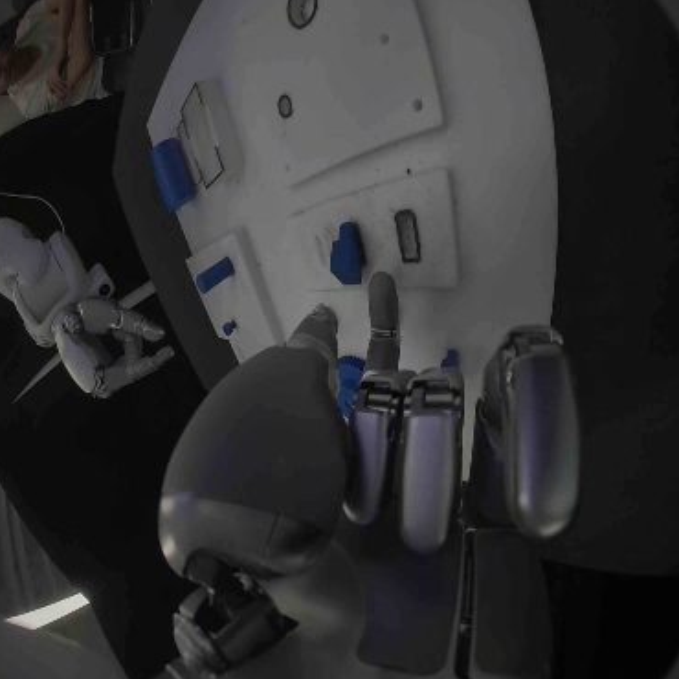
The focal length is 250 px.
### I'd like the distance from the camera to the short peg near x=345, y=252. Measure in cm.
13.3 centimetres.

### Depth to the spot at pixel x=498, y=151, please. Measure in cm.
8.8 centimetres.

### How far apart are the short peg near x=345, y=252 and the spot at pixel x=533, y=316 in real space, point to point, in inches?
4.3 inches.

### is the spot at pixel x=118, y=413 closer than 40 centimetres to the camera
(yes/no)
No.

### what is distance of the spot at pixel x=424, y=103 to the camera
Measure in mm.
89 millimetres.

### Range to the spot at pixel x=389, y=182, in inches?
4.7 inches.

